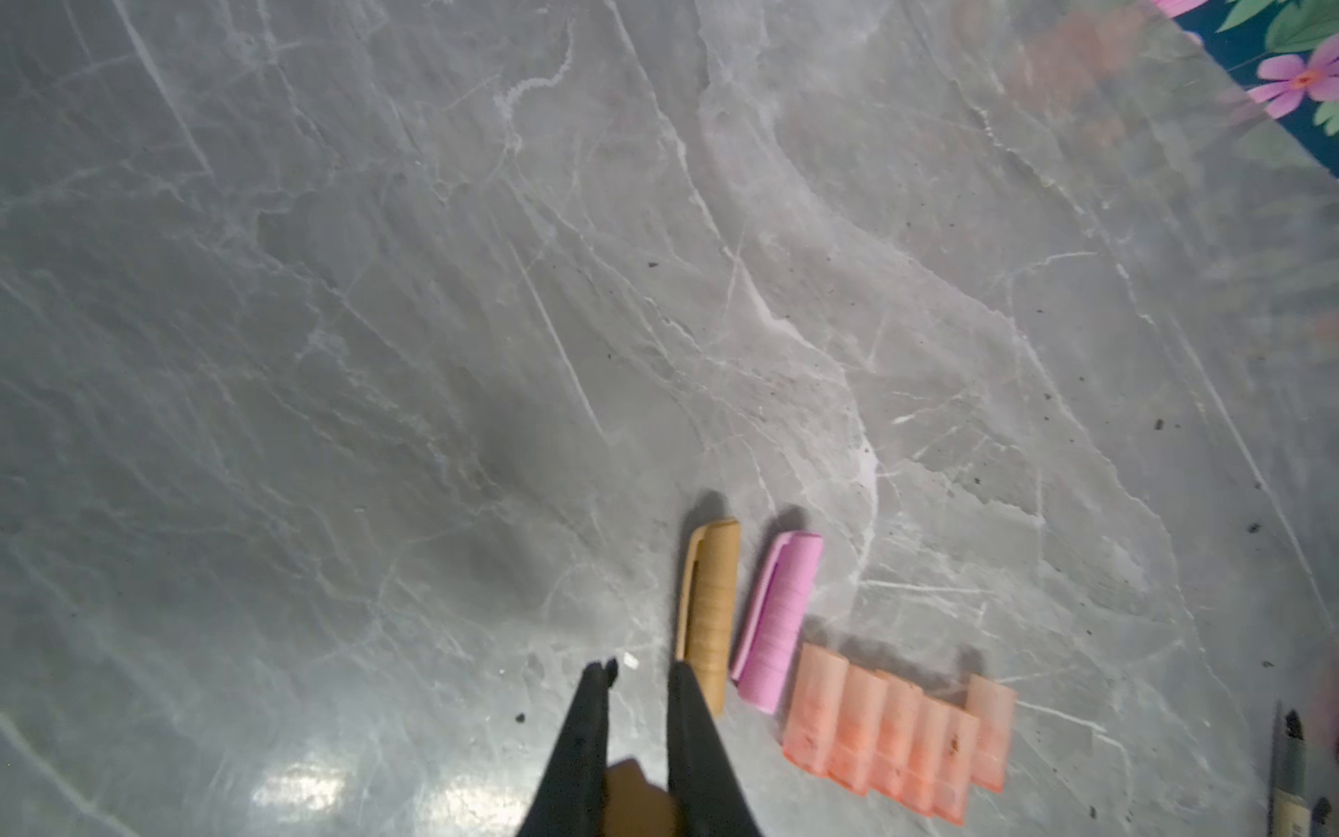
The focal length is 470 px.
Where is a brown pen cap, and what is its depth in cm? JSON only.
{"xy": [639, 790], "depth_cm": 7.2}
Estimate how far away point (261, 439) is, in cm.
12.4
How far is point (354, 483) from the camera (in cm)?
13.0
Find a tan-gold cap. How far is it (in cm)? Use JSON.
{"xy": [711, 616], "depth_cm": 15.0}
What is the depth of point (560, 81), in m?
0.159
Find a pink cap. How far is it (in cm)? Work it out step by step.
Location: (774, 616)
Opposite edges: (747, 611), (800, 626)
Span in pixels = √((800 − 747)² + (626 − 611)²) = 55 px
True span ≈ 1.8 cm
Distance = focal length × true span ÷ span in pixels = 470 × 1.8 ÷ 55 = 15.4 cm
